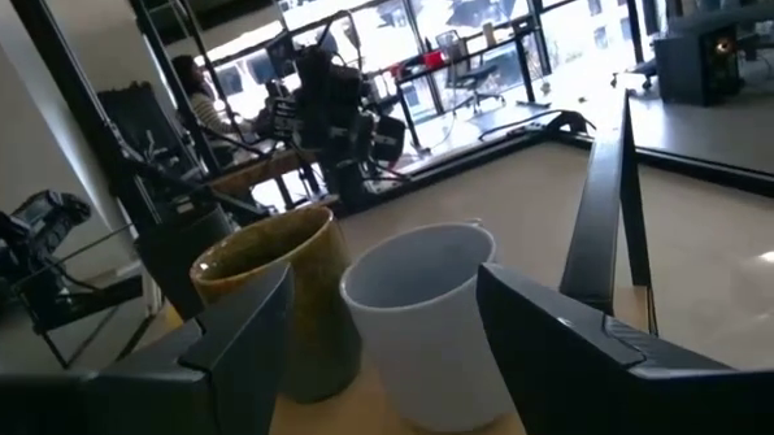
Relative to the gripper, where exactly is the brown mug seen at (x=320, y=304): left/right, above/below, ahead/behind? (Unit: mm) Left: 34mm, down: 91mm and forward: 130mm
I need to point straight at the light blue mug seen at (x=430, y=320). How much left/right, how much up/down? (Unit: mm) Right: 23mm and down: 58mm
if the hand moves 40mm straight ahead, does it still fall short of the light blue mug seen at (x=430, y=320)
Reply YES or NO. YES
